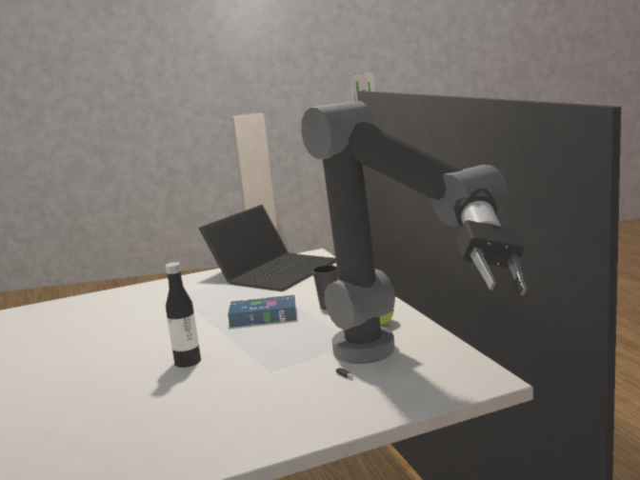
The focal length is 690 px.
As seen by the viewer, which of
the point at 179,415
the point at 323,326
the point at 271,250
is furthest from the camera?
the point at 271,250

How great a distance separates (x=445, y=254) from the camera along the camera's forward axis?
192.1 centimetres

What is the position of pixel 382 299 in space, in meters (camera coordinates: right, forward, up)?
(0.133, 1.482, -0.127)

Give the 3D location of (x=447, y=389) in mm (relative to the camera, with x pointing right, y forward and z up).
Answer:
(247, 1339, -290)

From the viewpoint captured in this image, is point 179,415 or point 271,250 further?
point 271,250

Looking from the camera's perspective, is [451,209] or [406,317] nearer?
[451,209]

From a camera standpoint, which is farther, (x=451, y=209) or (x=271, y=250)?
(x=271, y=250)

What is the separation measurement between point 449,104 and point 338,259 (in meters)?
0.56

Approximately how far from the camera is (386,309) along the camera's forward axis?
4.914 feet

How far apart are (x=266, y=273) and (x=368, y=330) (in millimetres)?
687

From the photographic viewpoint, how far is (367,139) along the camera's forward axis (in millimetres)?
1388

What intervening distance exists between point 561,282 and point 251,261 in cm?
103.1

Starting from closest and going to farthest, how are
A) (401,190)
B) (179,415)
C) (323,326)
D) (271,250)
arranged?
(179,415), (323,326), (401,190), (271,250)

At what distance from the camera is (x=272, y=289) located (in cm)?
199.6

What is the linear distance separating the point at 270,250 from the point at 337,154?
35.54 inches

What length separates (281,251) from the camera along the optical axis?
2298 millimetres

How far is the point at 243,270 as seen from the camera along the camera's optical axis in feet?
7.03

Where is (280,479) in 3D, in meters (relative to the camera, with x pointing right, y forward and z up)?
(-0.138, 2.447, -0.840)

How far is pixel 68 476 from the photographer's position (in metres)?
1.19

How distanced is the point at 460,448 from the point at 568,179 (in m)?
1.00

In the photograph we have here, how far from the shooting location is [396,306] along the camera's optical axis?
1.79 meters

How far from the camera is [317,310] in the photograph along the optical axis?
5.944 ft

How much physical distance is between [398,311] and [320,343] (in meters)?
0.25
